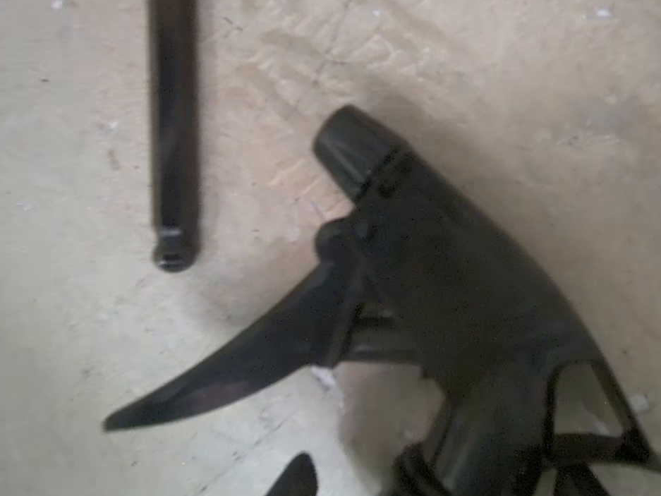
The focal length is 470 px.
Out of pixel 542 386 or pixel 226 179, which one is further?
pixel 226 179

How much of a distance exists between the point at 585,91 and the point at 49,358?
0.143 metres

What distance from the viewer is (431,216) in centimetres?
8.7

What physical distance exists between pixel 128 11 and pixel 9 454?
0.365ft

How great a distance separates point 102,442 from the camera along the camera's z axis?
0.138 meters

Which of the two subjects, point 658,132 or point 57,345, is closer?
point 658,132

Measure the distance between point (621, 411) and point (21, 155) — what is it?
153mm

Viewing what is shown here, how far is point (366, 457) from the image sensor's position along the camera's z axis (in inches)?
4.41

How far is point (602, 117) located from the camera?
0.085m

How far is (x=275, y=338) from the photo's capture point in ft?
0.353

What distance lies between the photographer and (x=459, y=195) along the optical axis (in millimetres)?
88

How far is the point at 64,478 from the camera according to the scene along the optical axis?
14.4 centimetres

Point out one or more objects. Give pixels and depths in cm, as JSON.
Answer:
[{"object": "hex key", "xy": [174, 24], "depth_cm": 11.4}, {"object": "black nozzle", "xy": [439, 287], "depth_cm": 8.6}]

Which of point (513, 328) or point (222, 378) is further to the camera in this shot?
point (222, 378)

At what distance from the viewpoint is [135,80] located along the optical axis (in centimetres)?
12.4

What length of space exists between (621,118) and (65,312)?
0.139m

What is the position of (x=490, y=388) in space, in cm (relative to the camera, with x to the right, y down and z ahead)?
(2.8, 2.3, 8.0)

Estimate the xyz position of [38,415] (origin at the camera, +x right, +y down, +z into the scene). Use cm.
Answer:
(-7.2, 3.9, 14.4)
